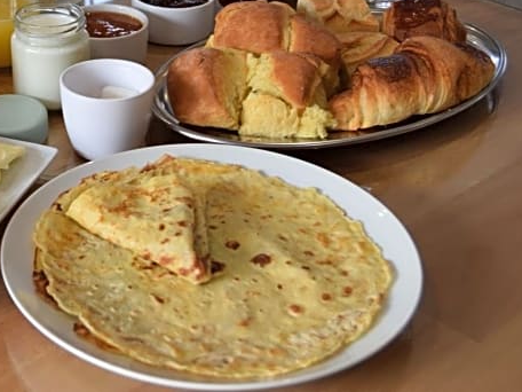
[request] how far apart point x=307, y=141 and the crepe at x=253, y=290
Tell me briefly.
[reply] Somewhere around 21cm.
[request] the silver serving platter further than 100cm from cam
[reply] Yes.
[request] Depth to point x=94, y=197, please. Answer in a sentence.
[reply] The depth is 136cm.
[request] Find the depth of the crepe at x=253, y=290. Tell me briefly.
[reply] 128cm from the camera.
